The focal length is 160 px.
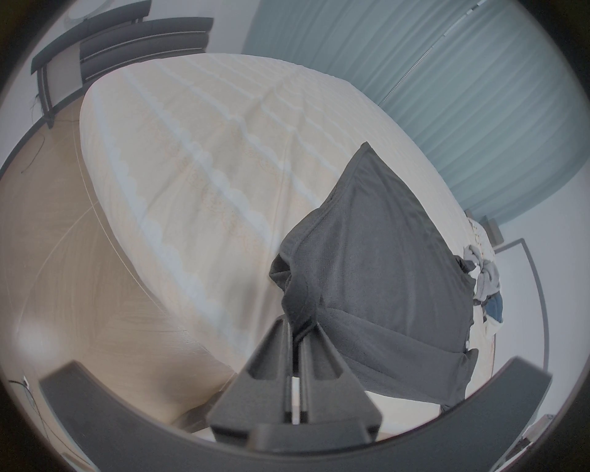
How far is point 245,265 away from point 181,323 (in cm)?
7.6

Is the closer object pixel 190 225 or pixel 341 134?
pixel 190 225

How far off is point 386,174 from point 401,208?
7.8 centimetres

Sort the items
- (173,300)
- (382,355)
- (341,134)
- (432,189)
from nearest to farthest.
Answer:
(173,300) < (382,355) < (341,134) < (432,189)

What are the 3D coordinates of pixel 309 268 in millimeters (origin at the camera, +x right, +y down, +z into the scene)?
(14, 27, 136)

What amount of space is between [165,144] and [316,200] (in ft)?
0.587

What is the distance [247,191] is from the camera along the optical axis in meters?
0.147

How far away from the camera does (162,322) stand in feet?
1.182

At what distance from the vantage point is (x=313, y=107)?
0.299m

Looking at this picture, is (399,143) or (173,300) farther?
(399,143)

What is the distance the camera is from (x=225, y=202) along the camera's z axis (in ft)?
0.436

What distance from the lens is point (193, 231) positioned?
0.113 m

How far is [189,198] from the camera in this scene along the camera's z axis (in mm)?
120

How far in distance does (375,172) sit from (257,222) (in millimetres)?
249

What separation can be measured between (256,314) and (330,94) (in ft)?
2.113

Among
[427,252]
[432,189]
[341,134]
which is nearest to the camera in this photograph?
[427,252]

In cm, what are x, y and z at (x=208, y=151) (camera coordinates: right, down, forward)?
(-8.9, -9.0, 14.3)

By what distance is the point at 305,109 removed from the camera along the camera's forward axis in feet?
0.900

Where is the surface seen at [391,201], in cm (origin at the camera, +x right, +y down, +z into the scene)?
(17.8, -6.3, 25.6)

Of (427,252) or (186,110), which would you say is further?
(427,252)

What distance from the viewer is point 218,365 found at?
0.386 meters

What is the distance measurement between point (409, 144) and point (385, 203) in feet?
2.504

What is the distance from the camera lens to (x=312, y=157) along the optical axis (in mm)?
211
